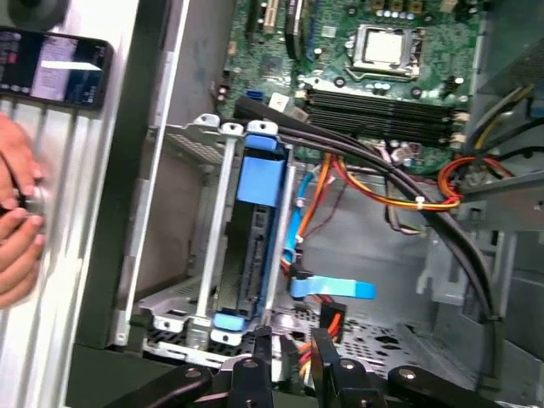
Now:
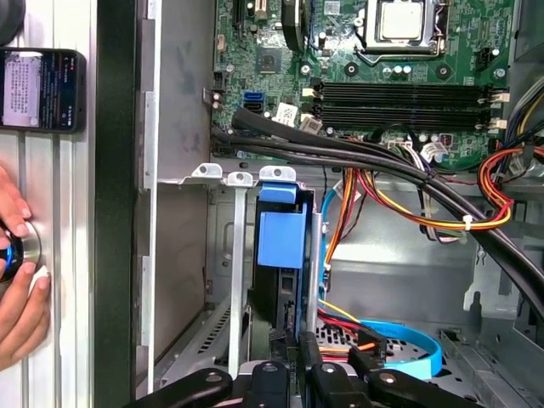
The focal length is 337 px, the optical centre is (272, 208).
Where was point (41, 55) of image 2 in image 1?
[76, 42]
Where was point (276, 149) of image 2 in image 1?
hidden
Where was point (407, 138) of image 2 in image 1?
[380, 142]
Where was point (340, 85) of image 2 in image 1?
[328, 93]
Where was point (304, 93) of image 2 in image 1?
[297, 95]
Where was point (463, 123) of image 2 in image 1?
[429, 136]
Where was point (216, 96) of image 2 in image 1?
[222, 90]
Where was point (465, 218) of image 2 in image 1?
[417, 198]
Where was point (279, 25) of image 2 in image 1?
[282, 39]
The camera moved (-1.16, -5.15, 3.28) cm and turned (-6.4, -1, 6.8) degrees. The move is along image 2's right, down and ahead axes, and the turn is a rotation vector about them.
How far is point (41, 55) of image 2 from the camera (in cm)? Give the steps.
Same point in image 1: (76, 42)
Lens distortion: small
With the camera's turn undone = (76, 42) rotated by (6.4, 1, -6.8) degrees = (51, 21)
Disparity in y = 21 - 55 = -34 px
Pixels from centre = 21 - 208 = -187 px
Depth = (focal length × move down - pixels from centre × move ahead) / disparity = (337 × (-5.15) - (-187) × 3.28) / (-34) = (-1735.55 - (-613.36)) / (-34) = -1122.19 / (-34) = 33.0 cm
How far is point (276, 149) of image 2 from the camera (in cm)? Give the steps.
Same point in image 1: hidden, so can't triangulate
Depth ≈ 22.8 cm
